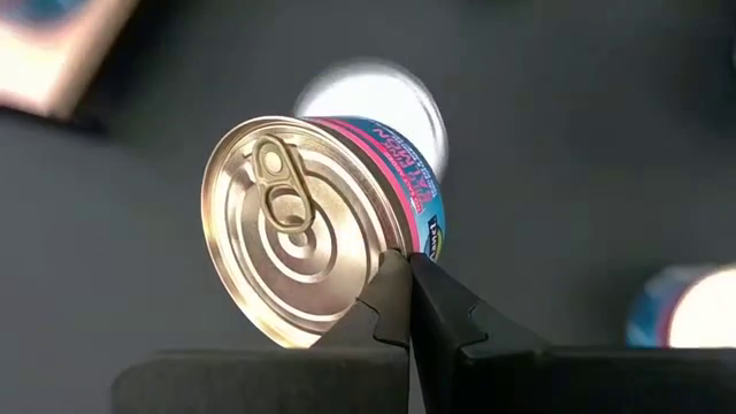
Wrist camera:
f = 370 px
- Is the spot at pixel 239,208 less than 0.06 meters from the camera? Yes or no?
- no
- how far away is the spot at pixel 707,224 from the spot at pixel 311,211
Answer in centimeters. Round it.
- 25 centimeters
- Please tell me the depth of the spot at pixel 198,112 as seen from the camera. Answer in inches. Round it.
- 10 inches
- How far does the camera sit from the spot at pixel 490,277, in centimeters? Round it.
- 23 centimeters
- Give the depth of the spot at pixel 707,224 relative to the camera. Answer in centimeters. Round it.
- 23 centimeters
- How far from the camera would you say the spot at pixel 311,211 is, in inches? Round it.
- 4 inches
